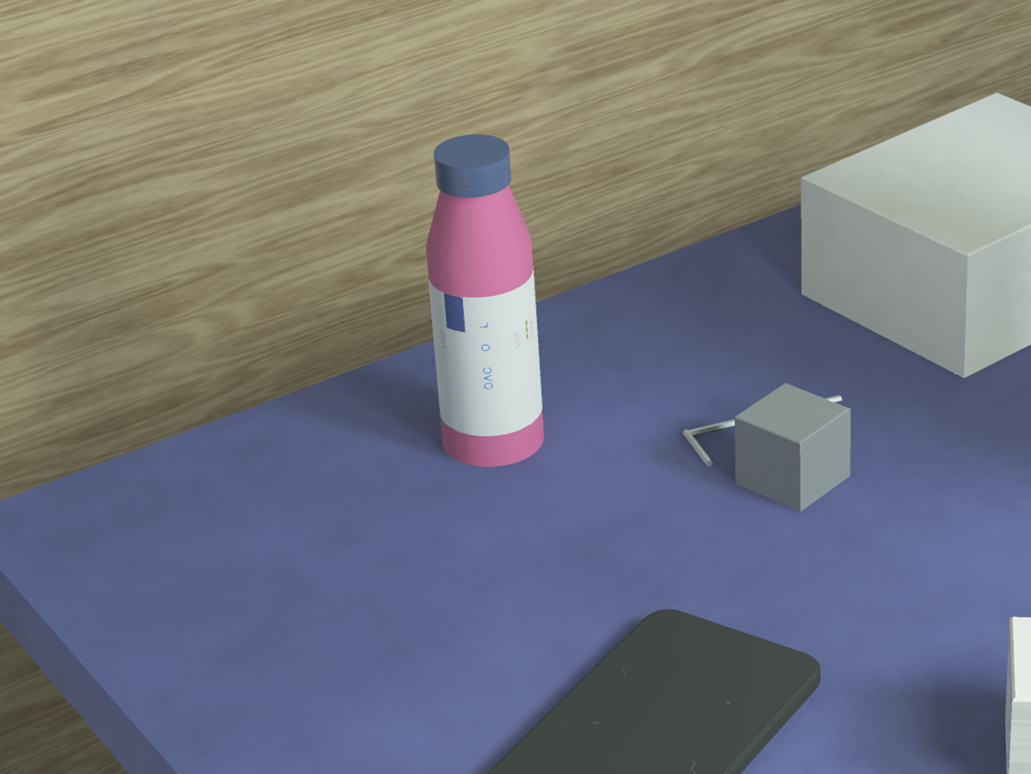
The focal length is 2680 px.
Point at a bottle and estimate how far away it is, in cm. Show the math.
Location: (483, 307)
Edge pixels: (470, 134), (494, 465)
Apparent size = sqrt((494 - 470)^2 + (465 - 134)^2) = 332 px
Real size ≈ 13.9 cm
Distance = focal length * real size / apparent size = 2680 * 13.9 / 332 = 112.2 cm
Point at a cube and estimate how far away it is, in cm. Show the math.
Location: (792, 446)
Edge pixels: (735, 424), (850, 470)
Apparent size = sqrt((850 - 735)^2 + (470 - 424)^2) = 124 px
Real size ≈ 5.2 cm
Distance = focal length * real size / apparent size = 2680 * 5.2 / 124 = 112.4 cm
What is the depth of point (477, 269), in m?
1.057
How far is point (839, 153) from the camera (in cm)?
174.5
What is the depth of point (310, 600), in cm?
103.2
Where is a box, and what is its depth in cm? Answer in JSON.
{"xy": [930, 236], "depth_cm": 112.6}
